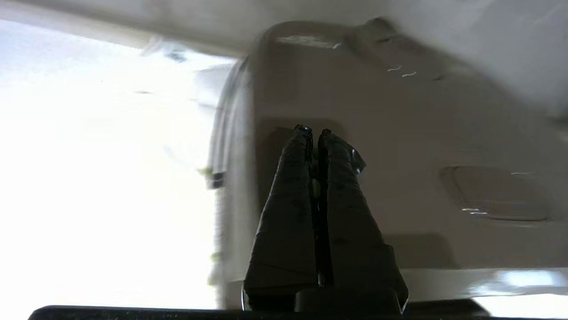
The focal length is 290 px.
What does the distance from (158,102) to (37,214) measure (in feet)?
0.737

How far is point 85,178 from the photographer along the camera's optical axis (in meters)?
0.405

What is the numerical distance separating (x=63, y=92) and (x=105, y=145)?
4.11 inches

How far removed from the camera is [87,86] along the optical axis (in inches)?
17.39

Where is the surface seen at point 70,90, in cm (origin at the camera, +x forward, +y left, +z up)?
(43.3, 32.2, 10.8)

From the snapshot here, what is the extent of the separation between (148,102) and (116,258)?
239mm

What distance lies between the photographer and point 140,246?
39.8 centimetres

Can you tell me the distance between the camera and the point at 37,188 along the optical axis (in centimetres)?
38.7

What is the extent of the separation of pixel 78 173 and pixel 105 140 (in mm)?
58

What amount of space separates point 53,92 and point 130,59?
120 millimetres

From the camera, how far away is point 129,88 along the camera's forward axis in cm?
45.8

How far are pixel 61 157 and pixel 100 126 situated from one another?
2.64 inches

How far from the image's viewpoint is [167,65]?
0.487m

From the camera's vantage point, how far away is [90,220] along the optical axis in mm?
391

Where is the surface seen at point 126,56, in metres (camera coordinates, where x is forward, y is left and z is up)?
(0.475, 0.259, 0.176)

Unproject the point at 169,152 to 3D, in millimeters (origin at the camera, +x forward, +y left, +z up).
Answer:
(444, 176, 15)

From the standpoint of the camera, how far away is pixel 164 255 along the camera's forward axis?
0.401m

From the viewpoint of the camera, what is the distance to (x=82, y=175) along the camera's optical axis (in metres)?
0.404
